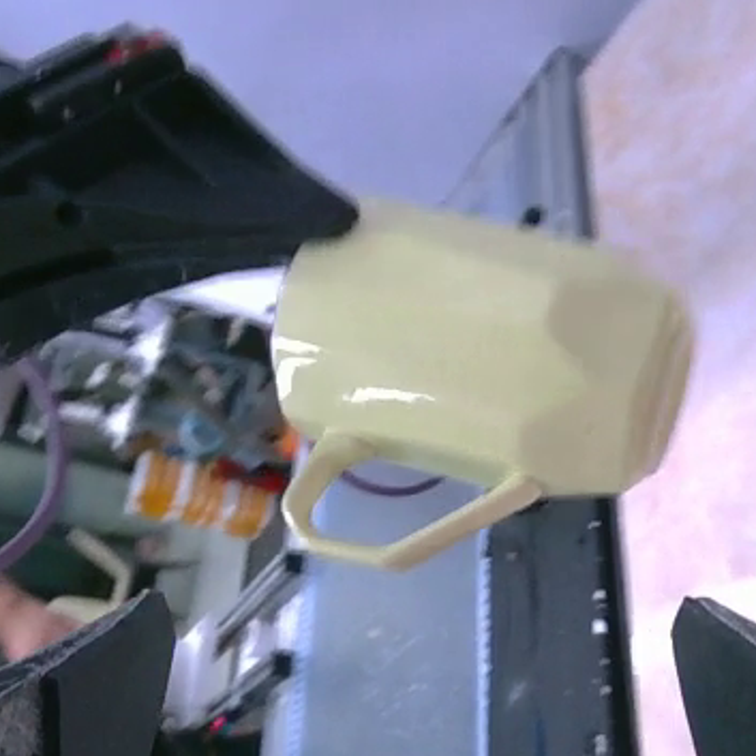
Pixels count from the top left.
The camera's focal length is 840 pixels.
**Which image direction, left or right, takes a centred tool toward the cream mug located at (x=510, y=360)?
A: left B: right**
B

**Was the camera aimed too far right to have the cream mug centred?
A: no B: yes**
A

